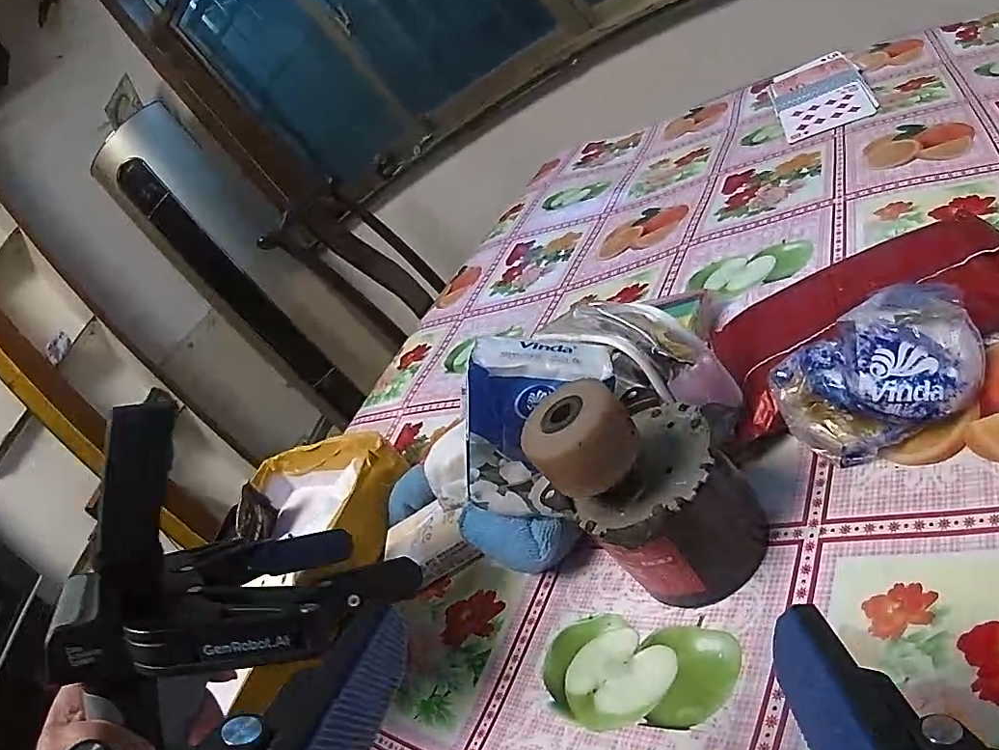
Prompt: Pulling the Vinda tissue bag near (882, 371) toward the side edge of the photo it's farthest from: left or right?
Options: right | left
Response: left

Prompt: Would the Vinda tissue bag near (882, 371) sit on the left once the photo is rotated through 180 degrees?
Options: no | yes
Response: yes

